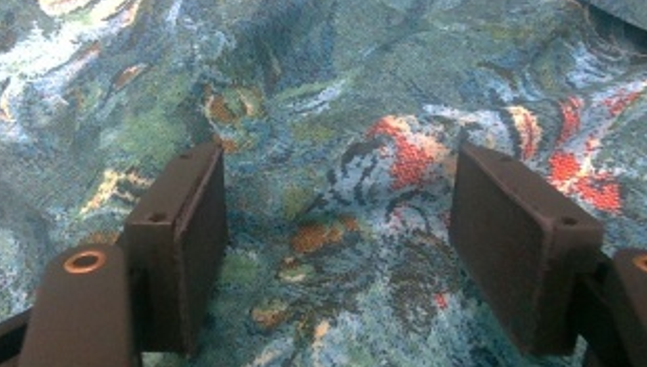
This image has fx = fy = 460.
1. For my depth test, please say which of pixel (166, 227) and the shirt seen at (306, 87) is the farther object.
the shirt seen at (306, 87)
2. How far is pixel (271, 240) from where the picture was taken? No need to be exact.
10cm
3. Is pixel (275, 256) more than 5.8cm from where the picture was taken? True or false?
true
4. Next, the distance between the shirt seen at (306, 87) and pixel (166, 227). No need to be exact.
6cm
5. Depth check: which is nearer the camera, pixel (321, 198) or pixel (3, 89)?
pixel (321, 198)
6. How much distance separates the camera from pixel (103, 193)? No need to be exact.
10cm
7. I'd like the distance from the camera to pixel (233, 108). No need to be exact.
11cm
